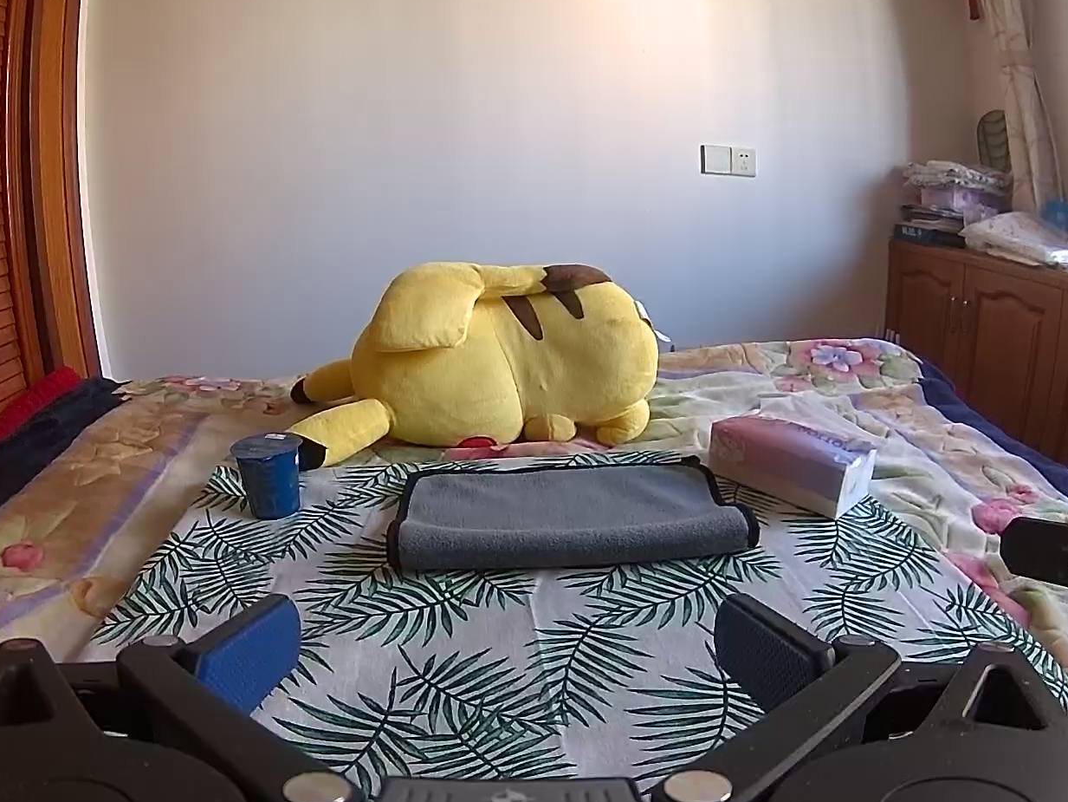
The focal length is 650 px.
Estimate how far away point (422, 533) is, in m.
0.484
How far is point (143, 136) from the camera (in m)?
1.507
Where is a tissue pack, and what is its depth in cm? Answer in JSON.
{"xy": [792, 462], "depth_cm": 56.7}
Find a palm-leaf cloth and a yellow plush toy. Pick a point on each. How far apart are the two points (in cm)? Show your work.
Palm-leaf cloth: at (472, 657), depth ≈ 39.0 cm
Yellow plush toy: at (498, 371), depth ≈ 76.8 cm
Difference across the image ≈ 22.4 cm
Depth difference = 76.8 − 39.0 = 37.8 cm
Straight-line distance = √(difference across the image² + depth difference²) = √(22.4² + 37.8²) = 43.9 cm
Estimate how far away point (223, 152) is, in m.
1.556
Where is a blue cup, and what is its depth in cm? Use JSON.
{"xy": [268, 475], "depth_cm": 55.3}
